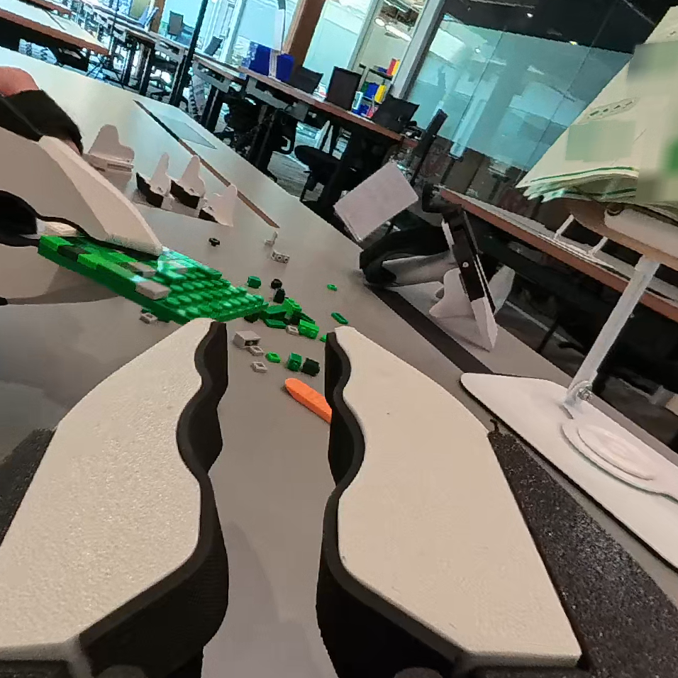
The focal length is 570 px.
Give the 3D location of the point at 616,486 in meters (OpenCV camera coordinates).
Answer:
(0.193, 0.107, 0.425)

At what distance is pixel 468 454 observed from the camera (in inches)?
3.59

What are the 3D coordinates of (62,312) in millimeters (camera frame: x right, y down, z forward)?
(-165, -14, 323)

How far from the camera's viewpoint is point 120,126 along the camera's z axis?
103.8cm

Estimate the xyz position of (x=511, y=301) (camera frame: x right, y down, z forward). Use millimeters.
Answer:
(1272, -256, 4553)

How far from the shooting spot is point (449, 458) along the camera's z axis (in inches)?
3.54

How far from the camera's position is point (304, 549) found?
0.770ft

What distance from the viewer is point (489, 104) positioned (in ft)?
17.50

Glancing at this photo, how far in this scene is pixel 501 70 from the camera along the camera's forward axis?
5.26 m

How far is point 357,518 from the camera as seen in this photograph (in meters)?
0.08

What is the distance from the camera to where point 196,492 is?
7.9 centimetres

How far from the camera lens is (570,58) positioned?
15.690ft
